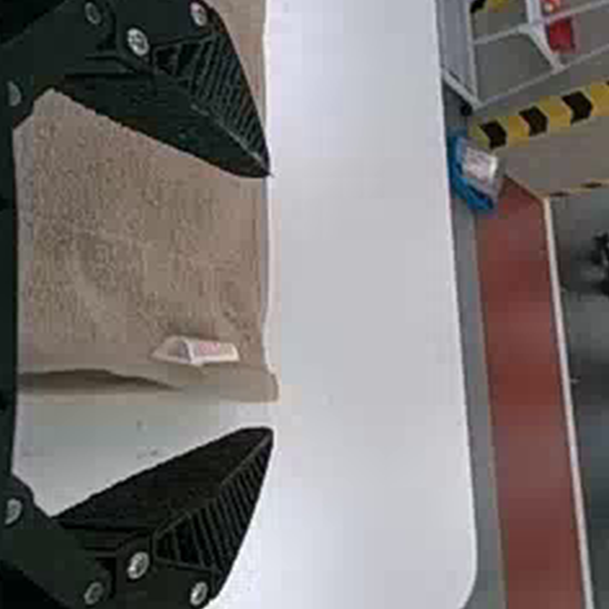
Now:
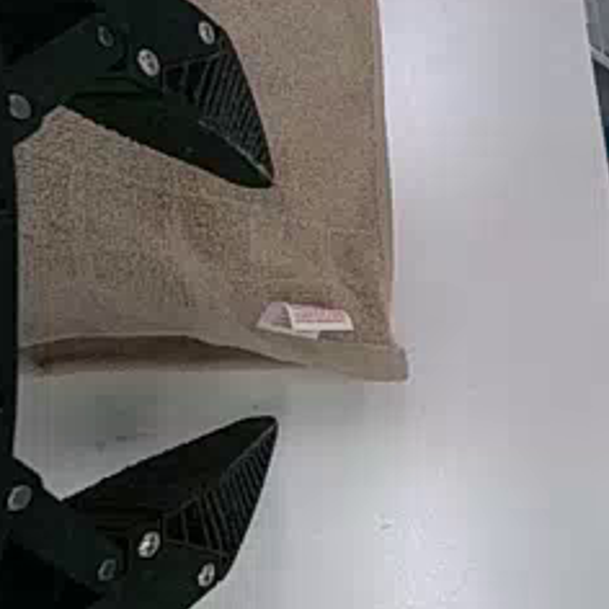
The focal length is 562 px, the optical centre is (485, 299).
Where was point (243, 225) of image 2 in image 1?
[137, 262]
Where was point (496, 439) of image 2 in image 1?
[347, 449]
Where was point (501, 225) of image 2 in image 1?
[361, 261]
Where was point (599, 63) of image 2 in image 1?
[446, 83]
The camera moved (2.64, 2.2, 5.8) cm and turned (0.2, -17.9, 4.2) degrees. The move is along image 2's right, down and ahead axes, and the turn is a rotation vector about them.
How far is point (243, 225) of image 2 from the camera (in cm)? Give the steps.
Same point in image 1: (137, 262)
Lens distortion: small
Without the rotation = (137, 262) rotated by (-0.2, 17.9, -4.2) degrees = (345, 285)
Parallax in x = 345 − 243 = 102 px
Pixels from centre = 345 − 485 = -140 px
Depth = (focal length × move right − pixels from centre × move ahead) ÷ parallax = (562 × 2.64 − (-140) × 5.8) ÷ 102 = (1483.68 − (-812)) ÷ 102 = 2295.68 ÷ 102 = 22.5 cm
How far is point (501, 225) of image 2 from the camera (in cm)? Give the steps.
Same point in image 1: (361, 261)
Lens distortion: small
Without the rotation = (361, 261) rotated by (-0.2, 17.9, -4.2) degrees = (536, 266)
Parallax in y = 266 − 225 = 41 px
Pixels from centre = 266 − 299 = -33 px
Depth = (focal length × move down − pixels from centre × move ahead) ÷ parallax = (562 × 2.2 − (-33) × 5.8) ÷ 41 = (1236.4 − (-191.4)) ÷ 41 = 1427.8 ÷ 41 = 34.8 cm
